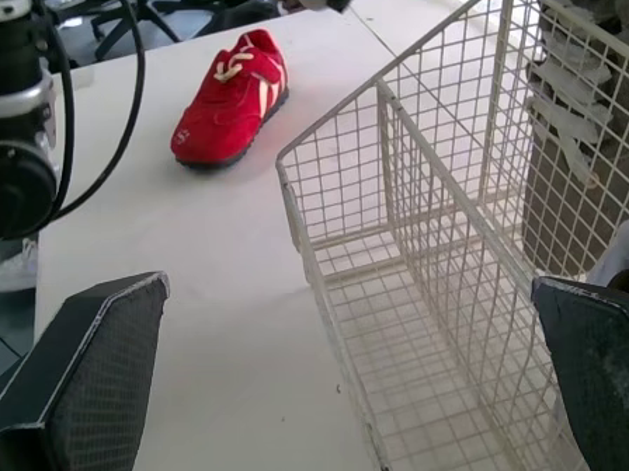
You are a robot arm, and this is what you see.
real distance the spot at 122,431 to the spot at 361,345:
0.280m.
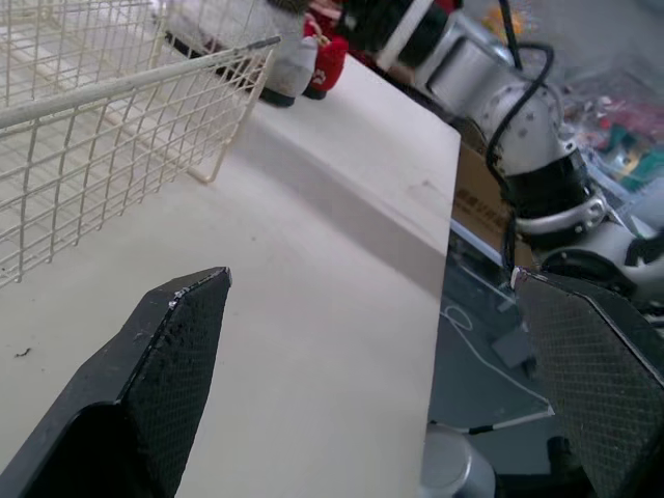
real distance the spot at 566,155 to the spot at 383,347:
0.197m.
